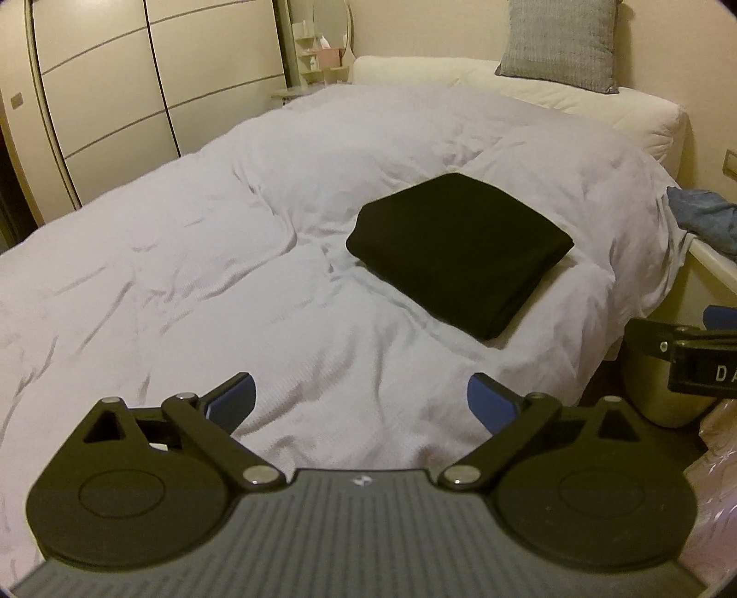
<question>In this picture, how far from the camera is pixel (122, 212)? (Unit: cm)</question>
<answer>Close to 82.5 centimeters.</answer>
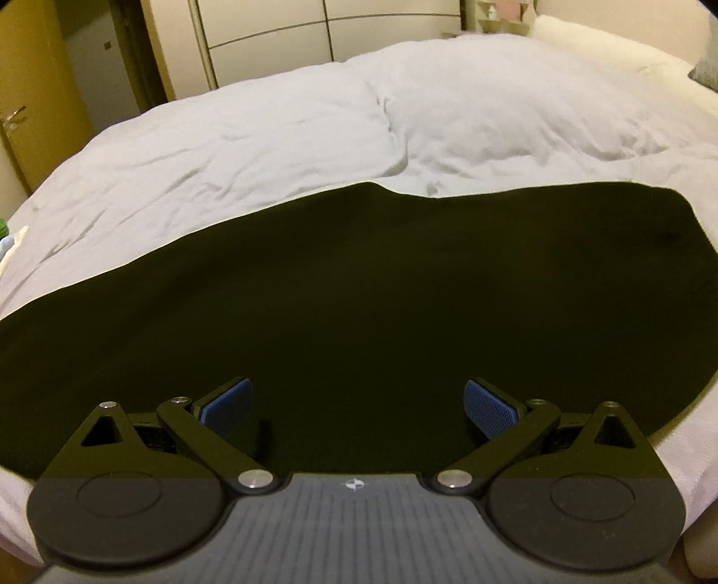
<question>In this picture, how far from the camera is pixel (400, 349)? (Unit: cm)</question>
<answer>Close to 17.5 centimeters.</answer>
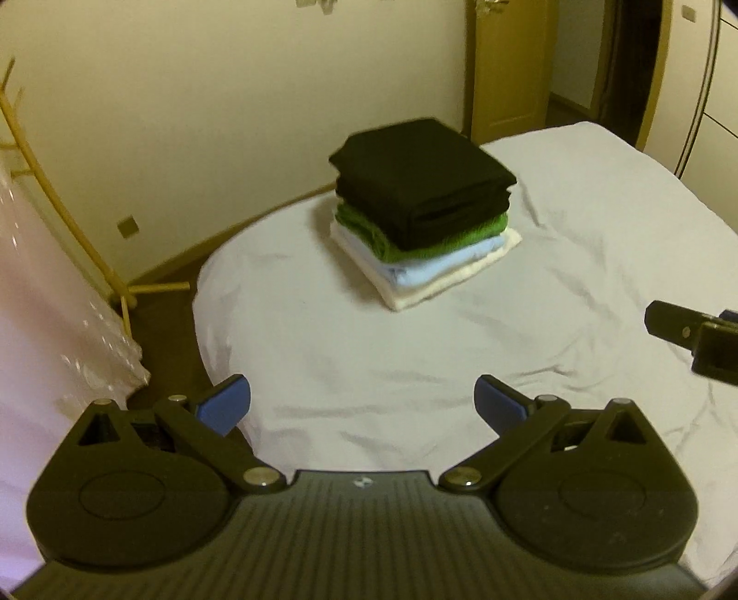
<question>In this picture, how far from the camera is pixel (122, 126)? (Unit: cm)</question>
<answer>Close to 96.7 centimeters.</answer>
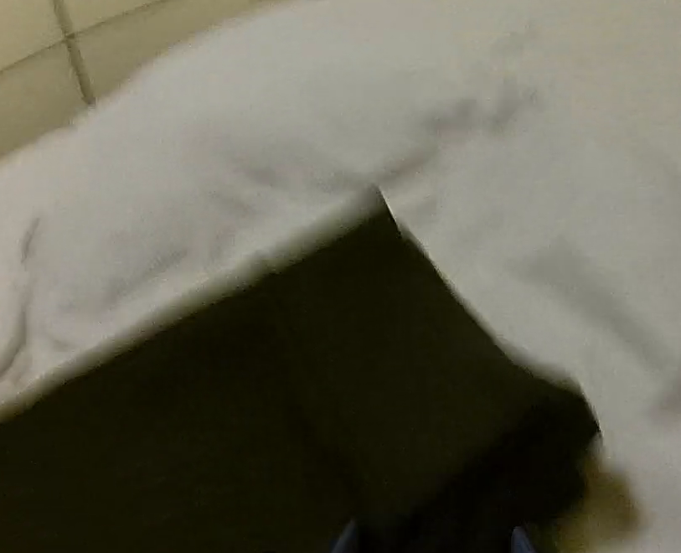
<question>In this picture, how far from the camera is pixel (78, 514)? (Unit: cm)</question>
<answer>Close to 16.1 centimeters.</answer>
